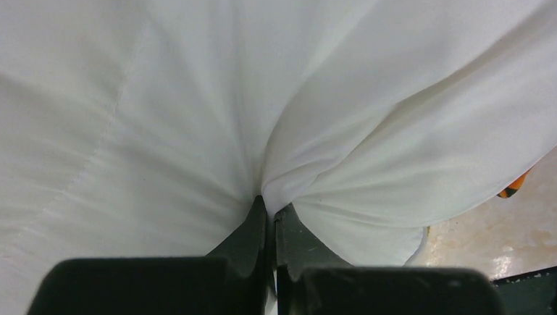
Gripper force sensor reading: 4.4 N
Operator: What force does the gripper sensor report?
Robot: 4.4 N
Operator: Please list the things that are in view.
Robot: White fabric, dark gripper fingers, a small orange and black object, a light-coloured surface and a dark area in the lower right corner are in view.
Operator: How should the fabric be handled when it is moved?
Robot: It should be held firmly at the gathered folds and lifted slowly so that it does not slip or snag.
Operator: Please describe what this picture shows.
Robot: A dark gripper is pinching a gathered piece of white fabric above a light-coloured surface, with a small orange and black object partly visible at the right.
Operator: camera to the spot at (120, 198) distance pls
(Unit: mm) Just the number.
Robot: 187
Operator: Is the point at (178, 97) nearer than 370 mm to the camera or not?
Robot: yes
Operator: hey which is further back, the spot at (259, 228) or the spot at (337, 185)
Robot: spot at (337, 185)
